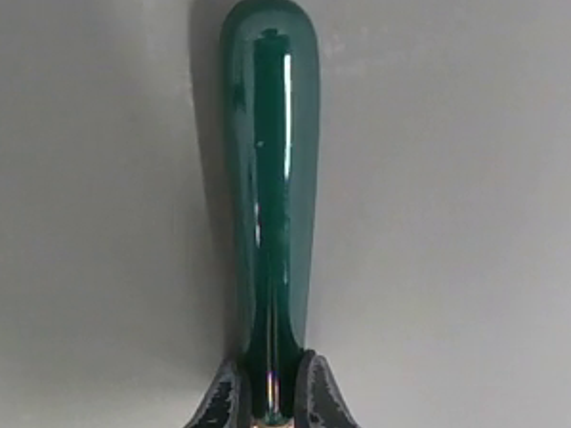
Question: Estimate how far from the lens the point at (407, 119) is. (in m) Answer in a sentence.
Answer: The camera is separated from the point at (407, 119) by 0.131 m.

Question: Distance of the point at (65, 342) from the lens? (in m) Answer in a sentence.
Answer: From the lens, the point at (65, 342) is about 0.131 m away.

Question: What's the range from the camera to the point at (501, 2)? (in m) Answer in a sentence.
Answer: The point at (501, 2) appears at a camera distance of 0.126 m.

Question: Check: the point at (44, 417) nearer than 0.074 m to camera?
Answer: no

Question: What's the depth to the point at (377, 14)? (in m) Answer in a sentence.
Answer: The point at (377, 14) lies at roughly 0.119 m from the camera.

Question: I need the actual distance from the point at (138, 176) to the point at (44, 417), not the on-screen one. (in m) Answer in a sentence.
Answer: The point at (138, 176) and the point at (44, 417) are 0.052 m apart.

Question: How far apart, point to point, are the point at (407, 119) and the point at (377, 14)? (in m) Answer in a sentence.
Answer: Going straight from the point at (407, 119) to the point at (377, 14) covers 0.020 m.

Question: The point at (422, 77) — depth? (in m) Answer in a sentence.
Answer: The image puts the point at (422, 77) at a depth of 0.128 m.

